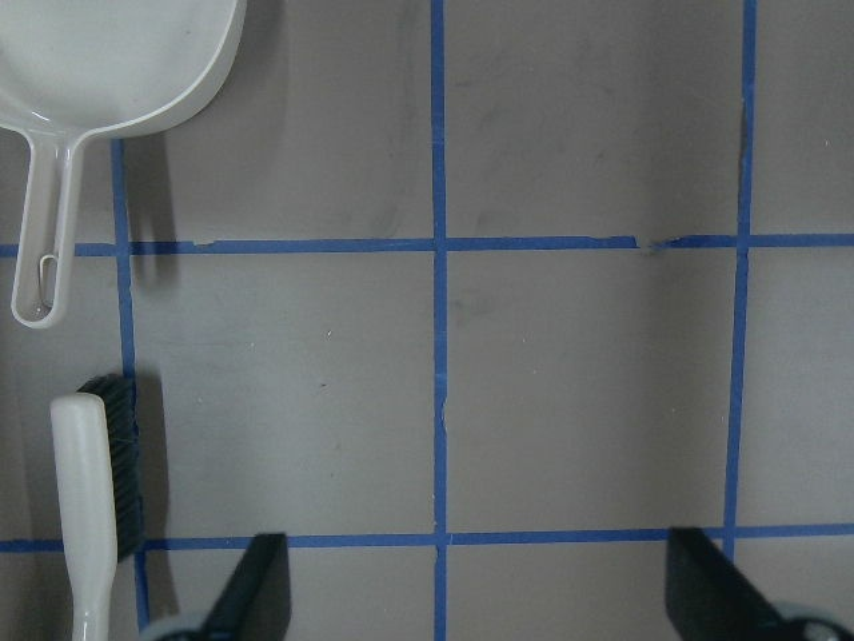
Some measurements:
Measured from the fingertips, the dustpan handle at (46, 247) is 36.6 cm away.
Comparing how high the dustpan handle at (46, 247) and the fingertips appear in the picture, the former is higher.
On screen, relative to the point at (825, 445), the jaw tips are lower.
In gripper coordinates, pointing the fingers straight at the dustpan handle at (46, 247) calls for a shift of 26.1 cm to the left and 8.1 cm up.
